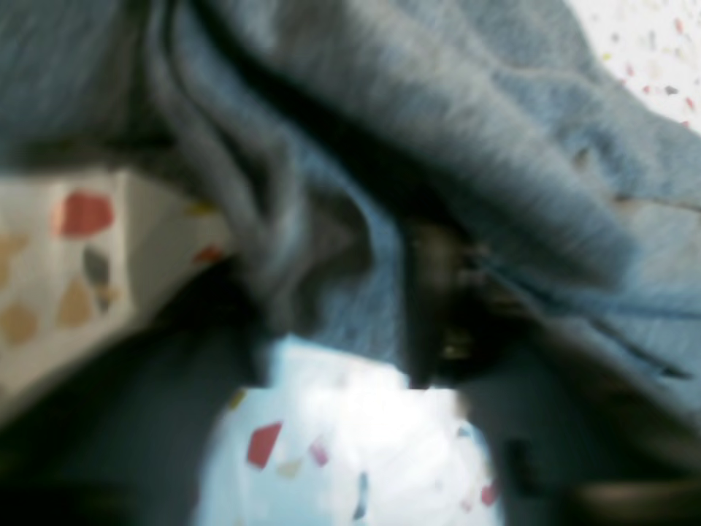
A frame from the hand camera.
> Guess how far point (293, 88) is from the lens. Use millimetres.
108 mm
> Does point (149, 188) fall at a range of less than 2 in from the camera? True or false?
false
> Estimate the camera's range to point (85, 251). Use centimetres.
9.6 cm
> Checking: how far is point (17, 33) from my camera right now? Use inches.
3.4 in
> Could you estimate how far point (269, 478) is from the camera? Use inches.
4.3 in
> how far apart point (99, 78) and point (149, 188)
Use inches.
1.1 in
